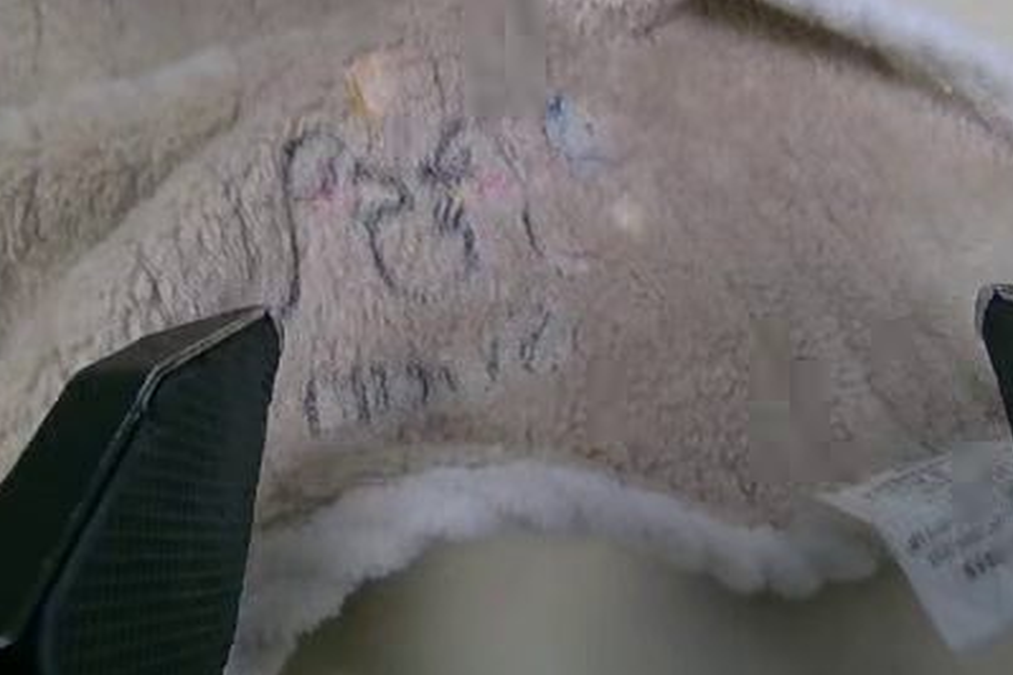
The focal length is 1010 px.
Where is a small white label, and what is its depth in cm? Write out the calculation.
Pixel: (960, 536)
Endpoints: (917, 466), (978, 644)
Apparent size = √((978 - 917)² + (644 - 466)²) = 188 px
Physical size ≈ 2.3 cm
Distance = focal length · physical size / apparent size = 1010 · 2.3 / 188 = 12.4 cm
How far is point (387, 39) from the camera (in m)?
0.156
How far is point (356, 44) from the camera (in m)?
0.154
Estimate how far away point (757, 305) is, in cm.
14.3
